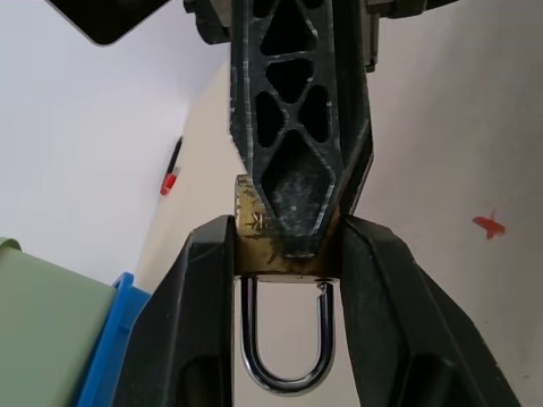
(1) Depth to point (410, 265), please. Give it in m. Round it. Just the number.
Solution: 0.07
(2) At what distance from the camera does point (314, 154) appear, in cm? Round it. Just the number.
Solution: 9
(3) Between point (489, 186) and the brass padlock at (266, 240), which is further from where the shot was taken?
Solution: point (489, 186)
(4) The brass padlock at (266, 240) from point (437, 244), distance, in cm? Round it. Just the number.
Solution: 13
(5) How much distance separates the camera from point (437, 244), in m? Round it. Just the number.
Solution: 0.19
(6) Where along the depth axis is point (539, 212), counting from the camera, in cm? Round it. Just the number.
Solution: 16
